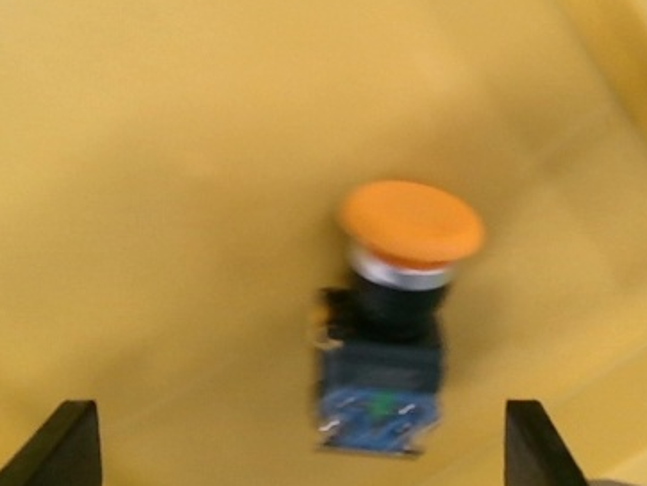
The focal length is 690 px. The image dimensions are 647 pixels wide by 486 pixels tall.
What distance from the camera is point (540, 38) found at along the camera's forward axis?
0.19m

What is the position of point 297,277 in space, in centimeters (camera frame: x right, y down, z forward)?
(-0.8, 1.1, 22.5)

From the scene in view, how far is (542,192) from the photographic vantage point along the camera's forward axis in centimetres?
21.4

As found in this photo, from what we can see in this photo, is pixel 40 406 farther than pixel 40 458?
Yes

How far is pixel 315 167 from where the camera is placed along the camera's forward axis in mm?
209

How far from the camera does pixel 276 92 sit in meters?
0.20

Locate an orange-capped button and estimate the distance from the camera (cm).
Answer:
(388, 342), 19.7 cm

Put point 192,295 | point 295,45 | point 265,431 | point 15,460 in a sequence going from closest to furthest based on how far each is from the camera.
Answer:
point 15,460 → point 295,45 → point 192,295 → point 265,431

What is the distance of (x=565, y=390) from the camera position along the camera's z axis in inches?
9.71

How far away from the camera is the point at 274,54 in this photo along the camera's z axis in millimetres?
193

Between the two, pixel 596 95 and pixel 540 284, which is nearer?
pixel 596 95

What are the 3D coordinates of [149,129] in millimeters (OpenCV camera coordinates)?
(-51, -33, 201)

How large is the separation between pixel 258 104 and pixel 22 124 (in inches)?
2.70

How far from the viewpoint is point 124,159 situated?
0.20m

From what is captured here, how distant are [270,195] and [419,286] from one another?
0.06 m

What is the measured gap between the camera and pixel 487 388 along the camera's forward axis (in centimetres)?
24.6

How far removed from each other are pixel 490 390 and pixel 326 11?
0.464 feet

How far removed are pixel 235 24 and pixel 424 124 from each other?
2.45 inches
